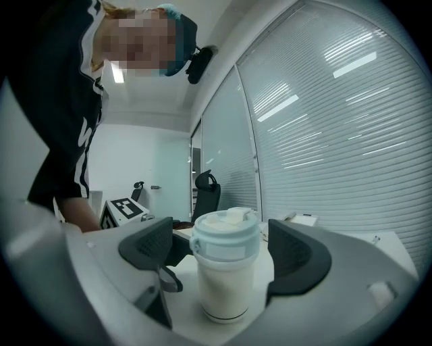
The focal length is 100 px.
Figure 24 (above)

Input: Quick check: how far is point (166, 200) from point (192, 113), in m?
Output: 2.25 m
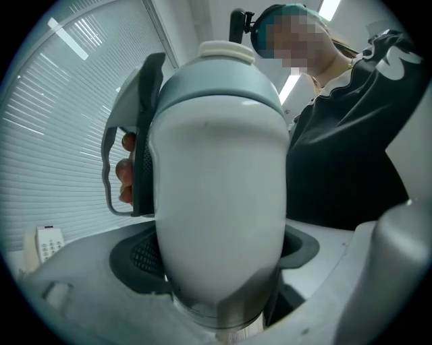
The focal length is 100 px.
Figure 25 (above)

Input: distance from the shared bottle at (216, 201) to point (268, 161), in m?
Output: 0.04 m
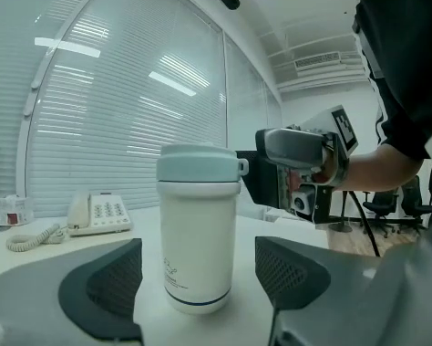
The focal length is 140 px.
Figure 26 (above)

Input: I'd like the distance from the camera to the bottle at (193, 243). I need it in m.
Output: 0.11 m
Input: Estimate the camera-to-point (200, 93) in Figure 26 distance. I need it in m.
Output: 0.81 m
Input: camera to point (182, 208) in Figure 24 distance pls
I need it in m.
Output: 2.22 m
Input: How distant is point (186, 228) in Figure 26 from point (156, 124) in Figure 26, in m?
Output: 0.61 m
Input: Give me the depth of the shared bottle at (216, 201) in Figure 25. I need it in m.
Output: 0.06 m
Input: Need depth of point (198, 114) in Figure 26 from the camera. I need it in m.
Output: 0.80 m
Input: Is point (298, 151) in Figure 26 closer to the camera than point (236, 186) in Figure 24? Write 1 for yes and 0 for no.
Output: 1
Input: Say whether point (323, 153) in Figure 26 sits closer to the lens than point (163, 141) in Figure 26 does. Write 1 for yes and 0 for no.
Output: 1
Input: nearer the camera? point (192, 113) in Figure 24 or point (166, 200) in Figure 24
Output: Point (166, 200) in Figure 24
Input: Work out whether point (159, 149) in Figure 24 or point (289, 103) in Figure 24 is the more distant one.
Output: Point (159, 149) in Figure 24
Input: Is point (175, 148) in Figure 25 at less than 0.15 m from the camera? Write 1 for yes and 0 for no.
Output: 1
